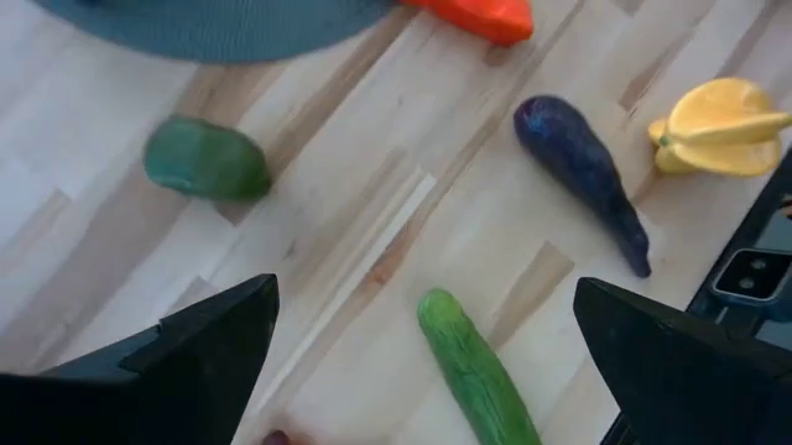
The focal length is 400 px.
### To carry something from the green cucumber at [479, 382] over to the green fruit at [204, 162], which direction in the camera image does the arm travel, left or right? Return JSON.
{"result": "left"}

### If a robot used the green fruit at [204, 162]'s position as its estimate of where the green cucumber is, which way would that estimate be off in the image, right or left? Return JSON.
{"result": "left"}

